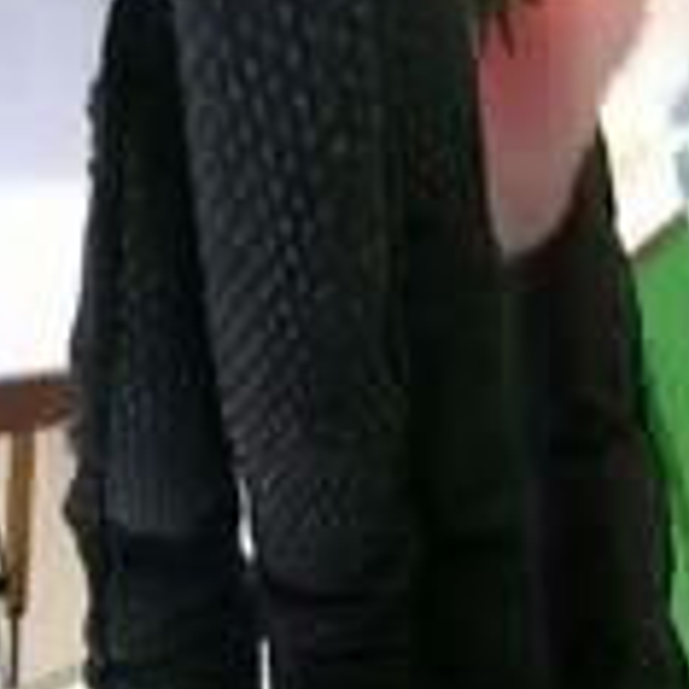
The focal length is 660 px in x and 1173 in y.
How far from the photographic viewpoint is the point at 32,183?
0.440ft

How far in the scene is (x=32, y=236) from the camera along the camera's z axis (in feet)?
0.479

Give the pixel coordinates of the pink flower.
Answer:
(551,67)

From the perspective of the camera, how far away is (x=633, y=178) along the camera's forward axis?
256mm

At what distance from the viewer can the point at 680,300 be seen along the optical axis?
118.9 cm

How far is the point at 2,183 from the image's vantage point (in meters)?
0.132
